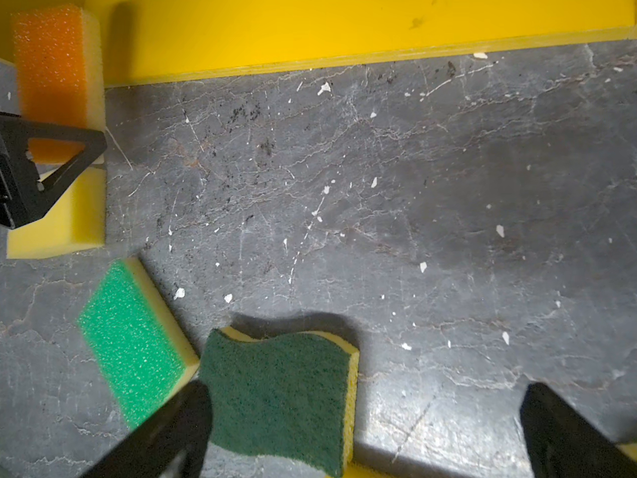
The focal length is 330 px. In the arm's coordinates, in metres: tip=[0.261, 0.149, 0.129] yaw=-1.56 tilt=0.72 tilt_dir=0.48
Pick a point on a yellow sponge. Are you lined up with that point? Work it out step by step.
Yellow sponge: pixel (71, 228)
Going straight down, the gripper lands at: (436, 324)
Offset right in the image ≈ -0.317 m
Offset up in the image ≈ 0.064 m
Image right, in the arm's axes = (cos(yaw), sin(yaw)) = (cos(-1.56), sin(-1.56)) = (0.011, -1.000)
Image up, in the arm's axes = (-sin(yaw), cos(yaw)) = (1.000, 0.011)
Move = offset right × image right + offset up × image up = -0.317 × (0.011, -1.000) + 0.064 × (1.000, 0.011) = (0.061, 0.318) m
New position = tip + move = (0.261, 0.149) + (0.061, 0.318) = (0.322, 0.467) m
Length of the move = √(0.061² + 0.318²) = 0.324 m
Lined up (within 0.02 m)? 0.324 ≥ 0.02, so no
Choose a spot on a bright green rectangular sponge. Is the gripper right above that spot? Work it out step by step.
Bright green rectangular sponge: pixel (144, 353)
Going straight down, the gripper lands at: (436, 324)
Offset right in the image ≈ -0.222 m
Offset up in the image ≈ -0.029 m
Image right, in the arm's axes = (cos(yaw), sin(yaw)) = (cos(-1.56), sin(-1.56)) = (0.011, -1.000)
Image up, in the arm's axes = (-sin(yaw), cos(yaw)) = (1.000, 0.011)
Move = offset right × image right + offset up × image up = -0.222 × (0.011, -1.000) + (-0.029) × (1.000, 0.011) = (-0.031, 0.222) m
New position = tip + move = (0.261, 0.149) + (-0.031, 0.222) = (0.230, 0.371) m
Length of the move = √((-0.031)² + 0.222²) = 0.224 m
Lined up (within 0.02 m)? 0.224 ≥ 0.02, so no
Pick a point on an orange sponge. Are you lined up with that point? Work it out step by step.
Orange sponge: pixel (58, 58)
Going straight down, the gripper lands at: (436, 324)
Offset right in the image ≈ -0.282 m
Offset up in the image ≈ 0.188 m
Image right, in the arm's axes = (cos(yaw), sin(yaw)) = (cos(-1.56), sin(-1.56)) = (0.011, -1.000)
Image up, in the arm's axes = (-sin(yaw), cos(yaw)) = (1.000, 0.011)
Move = offset right × image right + offset up × image up = -0.282 × (0.011, -1.000) + 0.188 × (1.000, 0.011) = (0.185, 0.284) m
New position = tip + move = (0.261, 0.149) + (0.185, 0.284) = (0.446, 0.433) m
Length of the move = √(0.185² + 0.284²) = 0.339 m
Lined up (within 0.02 m)? 0.339 ≥ 0.02, so no
